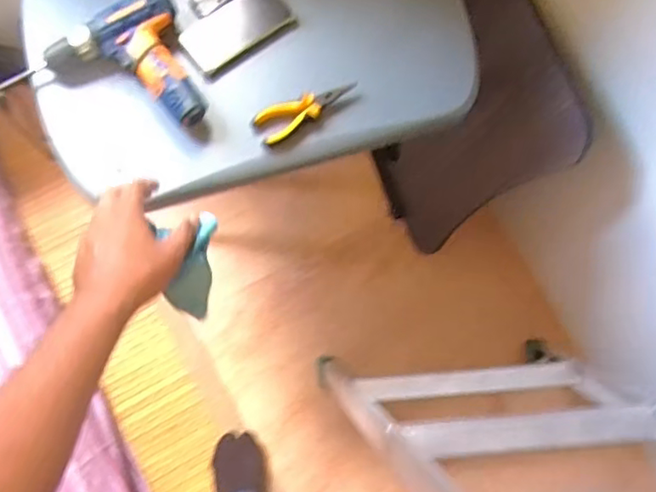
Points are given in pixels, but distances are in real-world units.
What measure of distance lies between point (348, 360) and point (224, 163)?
2.357 feet

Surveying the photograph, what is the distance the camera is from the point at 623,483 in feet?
4.187

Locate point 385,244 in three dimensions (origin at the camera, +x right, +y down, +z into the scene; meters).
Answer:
(0.133, -0.004, 1.426)

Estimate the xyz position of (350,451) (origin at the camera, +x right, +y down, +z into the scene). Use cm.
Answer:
(4.9, 45.9, 136.2)

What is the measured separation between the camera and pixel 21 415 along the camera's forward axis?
41.6 centimetres

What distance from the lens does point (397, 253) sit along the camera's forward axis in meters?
1.429

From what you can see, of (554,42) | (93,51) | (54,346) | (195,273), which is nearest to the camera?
(54,346)

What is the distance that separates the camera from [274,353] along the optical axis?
55.43 inches

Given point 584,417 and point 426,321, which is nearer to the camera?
point 584,417

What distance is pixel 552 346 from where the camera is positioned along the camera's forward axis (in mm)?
1382

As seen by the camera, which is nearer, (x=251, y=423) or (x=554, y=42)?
(x=554, y=42)

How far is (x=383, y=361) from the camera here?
142.9 cm

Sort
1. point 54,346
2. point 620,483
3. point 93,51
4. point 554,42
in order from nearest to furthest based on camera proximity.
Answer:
point 54,346, point 93,51, point 554,42, point 620,483

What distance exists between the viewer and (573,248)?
1245 millimetres

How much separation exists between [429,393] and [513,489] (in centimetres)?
38.1

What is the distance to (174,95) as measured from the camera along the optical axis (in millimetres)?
812

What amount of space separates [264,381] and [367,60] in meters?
0.796

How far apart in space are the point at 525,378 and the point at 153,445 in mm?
798

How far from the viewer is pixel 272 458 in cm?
135.9

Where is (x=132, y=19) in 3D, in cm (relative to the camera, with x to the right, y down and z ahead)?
(-27.3, -31.6, 83.2)

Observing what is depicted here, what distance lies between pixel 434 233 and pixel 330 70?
619 mm

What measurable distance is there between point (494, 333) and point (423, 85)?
72.5 cm

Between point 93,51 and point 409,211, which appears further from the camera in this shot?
point 409,211
